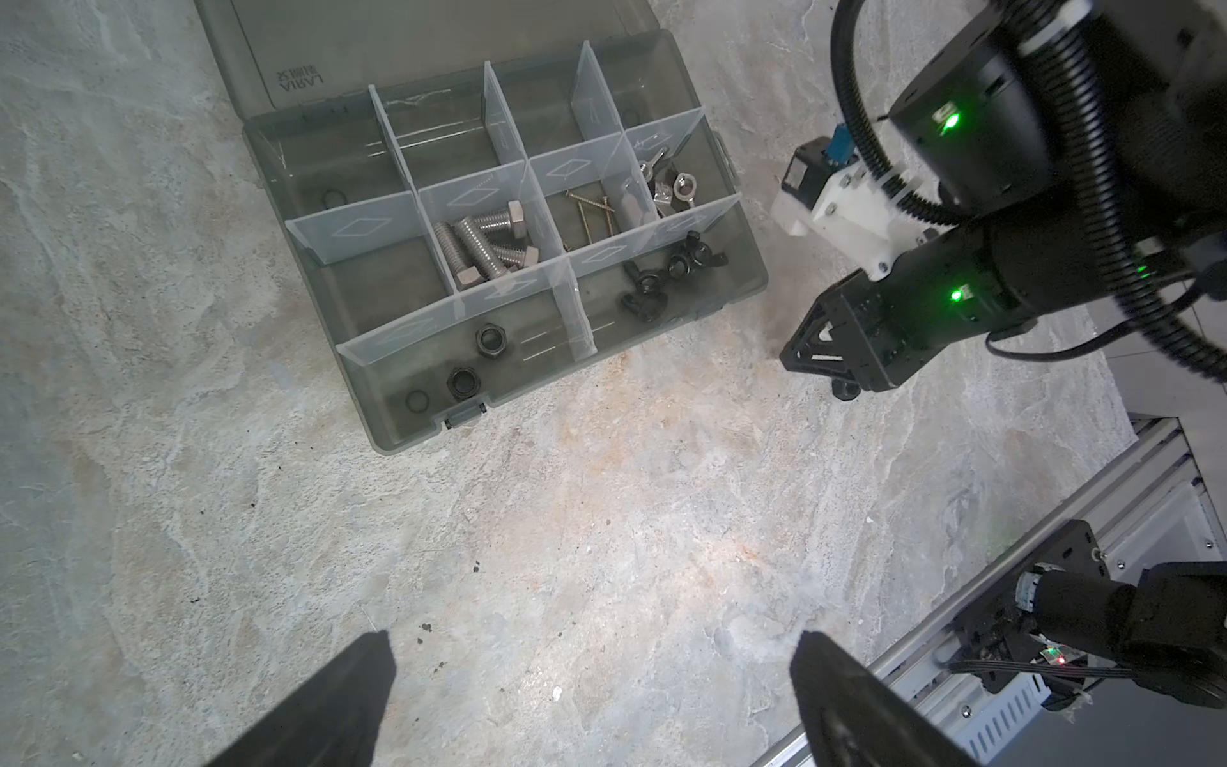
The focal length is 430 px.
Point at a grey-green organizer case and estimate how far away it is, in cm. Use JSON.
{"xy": [479, 139], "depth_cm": 32.7}
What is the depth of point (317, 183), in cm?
29.6
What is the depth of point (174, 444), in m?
0.264
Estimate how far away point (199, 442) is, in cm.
26.7
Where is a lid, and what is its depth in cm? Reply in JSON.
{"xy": [296, 52], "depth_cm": 28.9}
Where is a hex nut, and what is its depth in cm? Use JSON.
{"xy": [492, 337], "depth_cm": 31.6}
